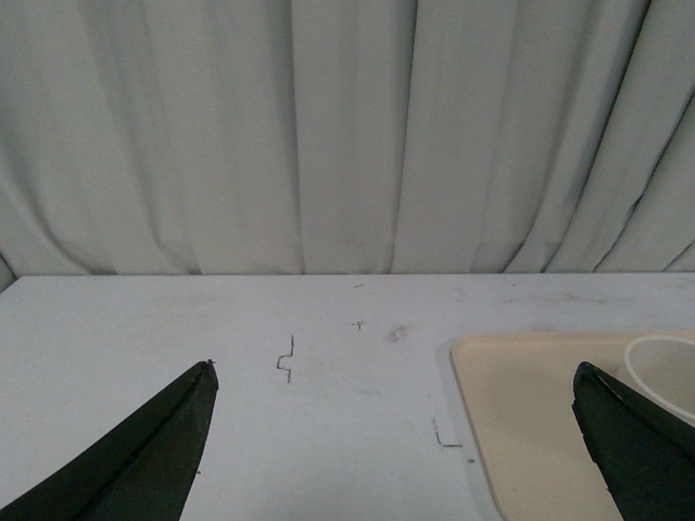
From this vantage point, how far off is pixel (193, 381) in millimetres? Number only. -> 89
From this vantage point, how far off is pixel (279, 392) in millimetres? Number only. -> 426
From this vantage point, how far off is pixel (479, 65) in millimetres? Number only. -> 432
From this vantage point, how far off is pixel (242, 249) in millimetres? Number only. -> 567
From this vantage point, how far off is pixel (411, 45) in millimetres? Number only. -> 423
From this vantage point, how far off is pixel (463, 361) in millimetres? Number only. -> 462
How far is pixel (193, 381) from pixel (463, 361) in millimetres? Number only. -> 412
